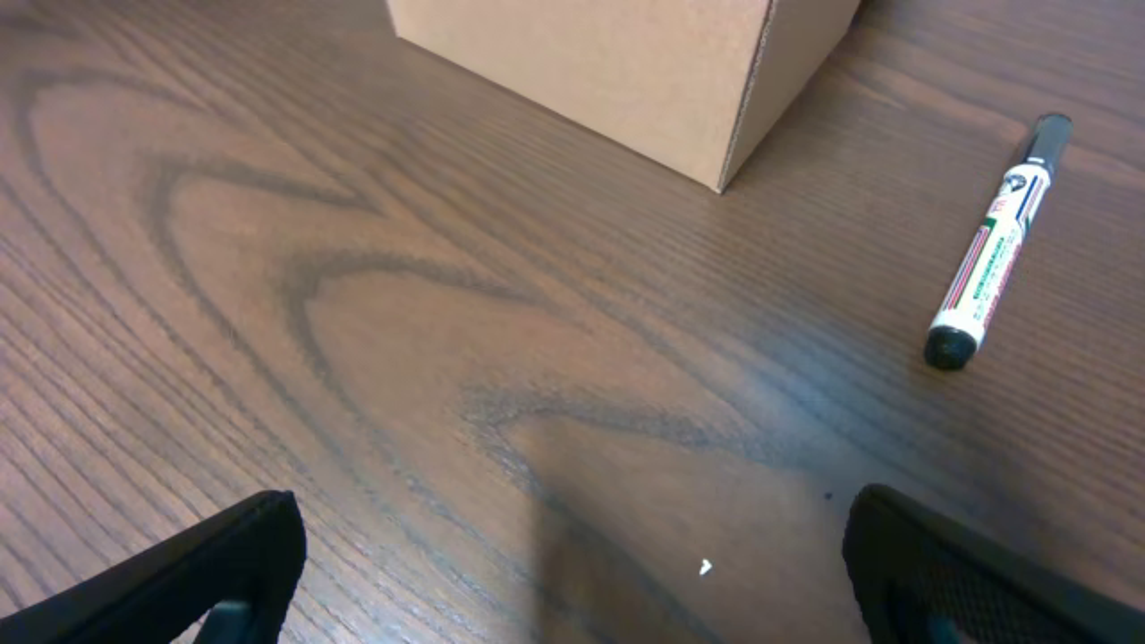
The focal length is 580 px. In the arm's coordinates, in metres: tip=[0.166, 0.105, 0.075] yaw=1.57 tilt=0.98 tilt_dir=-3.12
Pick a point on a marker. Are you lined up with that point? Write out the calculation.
Marker: pixel (956, 338)
Spot straight below the gripper: (577, 594)
Gap right in the picture ≈ 0.127 m
Gap up in the picture ≈ 0.076 m
Picture right, in the arm's axes = (cos(yaw), sin(yaw)) = (cos(1.57), sin(1.57)) = (0.001, 1.000)
Picture up, in the arm's axes = (-sin(yaw), cos(yaw)) = (-1.000, 0.001)
Move = gap right × picture right + gap up × picture up = 0.127 × (0.001, 1.000) + 0.076 × (-1.000, 0.001) = (-0.076, 0.127) m
Goal = tip + move = (0.166, 0.105) + (-0.076, 0.127) = (0.090, 0.232) m
Distance to move = √((-0.076)² + 0.127²) = 0.148 m
Lined up (within 0.02 m)? 0.148 ≥ 0.02, so no
